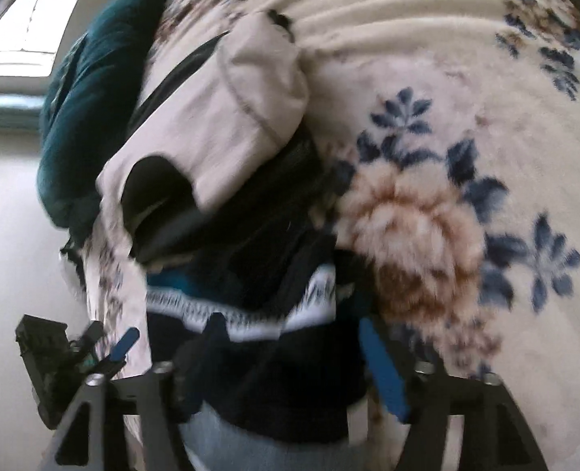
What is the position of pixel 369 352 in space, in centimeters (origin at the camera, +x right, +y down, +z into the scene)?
(3.1, 4.5, 8.6)

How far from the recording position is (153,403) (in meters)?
0.053

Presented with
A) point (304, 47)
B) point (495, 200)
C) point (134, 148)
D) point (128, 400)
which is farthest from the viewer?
point (134, 148)

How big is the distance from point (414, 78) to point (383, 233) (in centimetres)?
11.3

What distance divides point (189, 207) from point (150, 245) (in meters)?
0.098

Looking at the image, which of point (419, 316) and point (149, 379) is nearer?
point (149, 379)

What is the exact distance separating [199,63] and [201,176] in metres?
0.158

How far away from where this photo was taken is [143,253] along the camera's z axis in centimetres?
27.9

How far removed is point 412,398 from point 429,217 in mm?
107

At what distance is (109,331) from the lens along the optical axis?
1.782ft

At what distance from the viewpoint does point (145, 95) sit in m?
0.381

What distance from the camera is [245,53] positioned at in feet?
0.498

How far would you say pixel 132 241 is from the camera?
287 mm

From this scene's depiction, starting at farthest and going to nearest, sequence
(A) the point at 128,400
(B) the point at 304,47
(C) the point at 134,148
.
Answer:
1. (C) the point at 134,148
2. (B) the point at 304,47
3. (A) the point at 128,400

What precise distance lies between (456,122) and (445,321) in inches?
4.84

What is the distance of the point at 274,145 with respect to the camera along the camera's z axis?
16.3 centimetres

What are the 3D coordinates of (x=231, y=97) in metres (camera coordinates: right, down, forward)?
(-0.044, -0.105, 0.162)

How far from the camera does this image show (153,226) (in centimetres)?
25.5

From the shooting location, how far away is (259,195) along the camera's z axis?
0.181 meters

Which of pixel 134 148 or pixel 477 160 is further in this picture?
pixel 134 148

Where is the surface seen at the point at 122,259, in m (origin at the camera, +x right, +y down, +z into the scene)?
(-0.352, 0.043, 0.433)

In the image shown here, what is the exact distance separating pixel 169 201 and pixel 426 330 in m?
0.251

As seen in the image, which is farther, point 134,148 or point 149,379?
point 134,148
